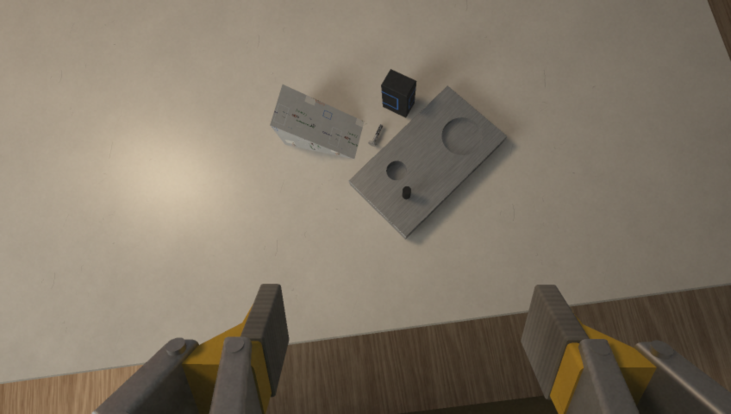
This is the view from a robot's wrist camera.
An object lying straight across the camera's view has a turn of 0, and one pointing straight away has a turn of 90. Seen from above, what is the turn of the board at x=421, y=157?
44 deg
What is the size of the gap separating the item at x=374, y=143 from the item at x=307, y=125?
1.2 cm
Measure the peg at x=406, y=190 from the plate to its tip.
2.1 cm
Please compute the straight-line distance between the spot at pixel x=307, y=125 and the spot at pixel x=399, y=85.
10.4 cm
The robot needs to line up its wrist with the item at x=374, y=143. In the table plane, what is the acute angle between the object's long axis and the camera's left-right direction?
65 deg
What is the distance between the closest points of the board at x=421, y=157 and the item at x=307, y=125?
1.8 cm
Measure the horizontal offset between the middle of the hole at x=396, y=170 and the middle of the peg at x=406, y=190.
2.9 cm
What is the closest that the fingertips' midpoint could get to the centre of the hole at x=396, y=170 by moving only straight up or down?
12.8 cm
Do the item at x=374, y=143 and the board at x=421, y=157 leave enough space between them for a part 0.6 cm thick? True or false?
true
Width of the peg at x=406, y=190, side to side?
0.9 cm
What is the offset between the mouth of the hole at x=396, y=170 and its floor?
1.2 cm
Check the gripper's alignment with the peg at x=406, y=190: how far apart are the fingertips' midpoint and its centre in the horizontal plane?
10.1 cm
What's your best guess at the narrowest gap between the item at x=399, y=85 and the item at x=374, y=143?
2.1 cm
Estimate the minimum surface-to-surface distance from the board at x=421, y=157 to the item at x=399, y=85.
1.1 cm
